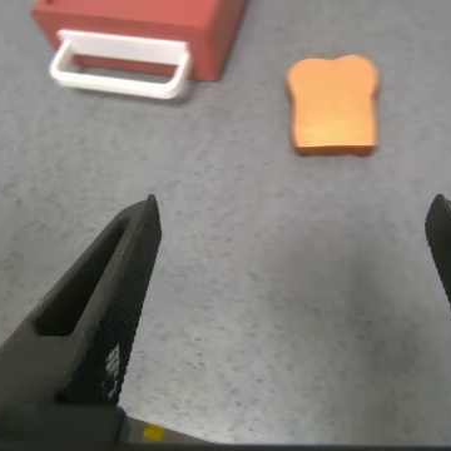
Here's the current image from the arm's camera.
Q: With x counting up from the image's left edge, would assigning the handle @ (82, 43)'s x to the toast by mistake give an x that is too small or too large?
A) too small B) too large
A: A
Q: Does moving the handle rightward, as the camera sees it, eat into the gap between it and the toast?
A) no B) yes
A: B
